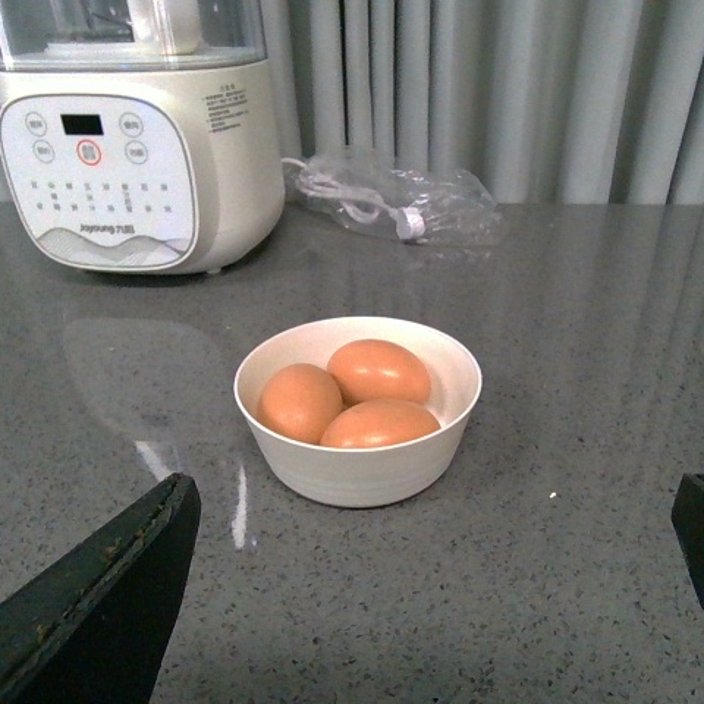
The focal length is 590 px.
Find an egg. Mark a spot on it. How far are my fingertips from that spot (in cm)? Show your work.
Where the fingertips would meet: at (424, 490), depth ~ 10.0 cm
Egg: at (382, 421), depth ~ 25.2 cm
Ahead = object depth - fingertip depth = 25.2 - 10.0 = 15.2 cm
Right of the fingertips ~ -0.6 cm
Down from the fingertips ~ 0.4 cm
Straight-line distance = sqrt(ahead**2 + right**2 + down**2) = sqrt(15.2**2 + (-0.6)**2 + 0.4**2) = 15.2 cm
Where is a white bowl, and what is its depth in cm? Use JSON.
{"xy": [379, 475], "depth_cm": 24.2}
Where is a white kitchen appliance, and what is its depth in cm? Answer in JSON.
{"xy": [137, 128], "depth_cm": 40.1}
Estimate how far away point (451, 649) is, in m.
0.21
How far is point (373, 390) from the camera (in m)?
0.29
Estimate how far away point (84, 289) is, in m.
0.48
